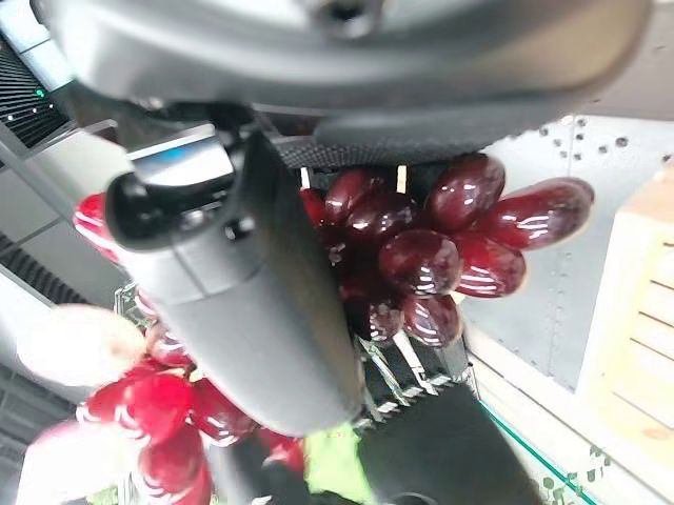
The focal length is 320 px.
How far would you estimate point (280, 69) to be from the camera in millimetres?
44

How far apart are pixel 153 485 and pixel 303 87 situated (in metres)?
0.128

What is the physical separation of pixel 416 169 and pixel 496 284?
0.147 ft

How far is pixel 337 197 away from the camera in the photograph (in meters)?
0.105

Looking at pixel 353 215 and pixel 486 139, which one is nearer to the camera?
pixel 486 139

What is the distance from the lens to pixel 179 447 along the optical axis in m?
0.109

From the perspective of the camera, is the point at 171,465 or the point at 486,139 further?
the point at 171,465

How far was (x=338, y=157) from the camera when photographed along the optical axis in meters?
0.082

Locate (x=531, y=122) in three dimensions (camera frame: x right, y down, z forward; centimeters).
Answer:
(3.9, -2.8, 6.3)

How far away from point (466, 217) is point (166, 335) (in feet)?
0.359

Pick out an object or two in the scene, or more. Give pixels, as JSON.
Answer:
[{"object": "red grapes", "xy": [422, 246]}]

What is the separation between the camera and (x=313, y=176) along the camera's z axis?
11.2cm

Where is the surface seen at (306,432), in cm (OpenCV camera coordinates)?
(-0.7, 4.4, 8.1)

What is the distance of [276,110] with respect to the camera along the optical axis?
54 millimetres

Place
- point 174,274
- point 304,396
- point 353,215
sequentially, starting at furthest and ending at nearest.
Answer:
point 353,215 → point 304,396 → point 174,274

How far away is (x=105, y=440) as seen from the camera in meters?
0.105

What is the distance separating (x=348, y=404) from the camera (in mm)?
81

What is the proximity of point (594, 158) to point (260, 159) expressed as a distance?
509 mm
